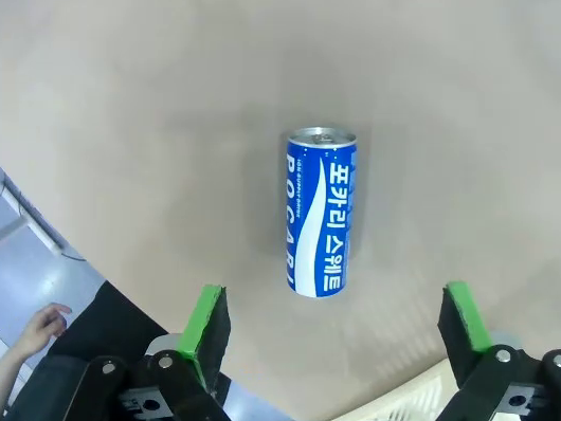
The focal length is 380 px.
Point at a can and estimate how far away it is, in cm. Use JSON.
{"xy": [323, 225], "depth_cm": 27.8}
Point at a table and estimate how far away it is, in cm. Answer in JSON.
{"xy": [179, 81], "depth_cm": 31.1}
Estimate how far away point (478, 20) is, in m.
0.253
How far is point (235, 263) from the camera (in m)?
0.370
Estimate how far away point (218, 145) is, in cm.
32.7
